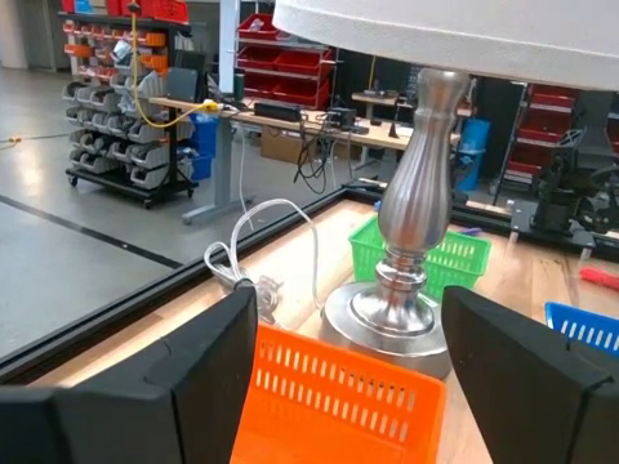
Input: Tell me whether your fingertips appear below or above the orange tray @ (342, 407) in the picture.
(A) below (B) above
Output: B
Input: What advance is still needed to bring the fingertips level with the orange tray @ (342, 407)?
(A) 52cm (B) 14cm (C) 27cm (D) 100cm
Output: B
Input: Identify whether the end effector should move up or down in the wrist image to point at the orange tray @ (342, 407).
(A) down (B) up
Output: A
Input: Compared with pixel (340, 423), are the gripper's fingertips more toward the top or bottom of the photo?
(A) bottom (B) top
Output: B
